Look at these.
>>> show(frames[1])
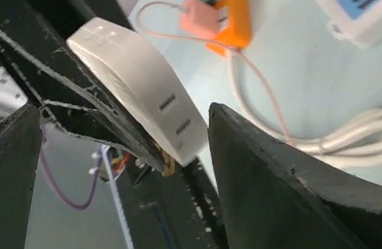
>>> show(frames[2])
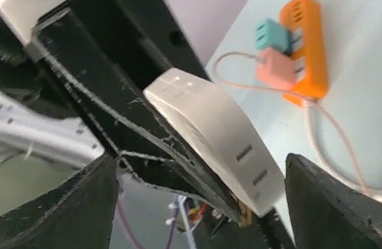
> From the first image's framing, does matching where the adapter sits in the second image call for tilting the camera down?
No.
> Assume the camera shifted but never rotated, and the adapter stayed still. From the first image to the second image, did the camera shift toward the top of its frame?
Yes.
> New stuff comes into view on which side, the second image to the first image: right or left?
Right.
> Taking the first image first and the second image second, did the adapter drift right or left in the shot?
Right.
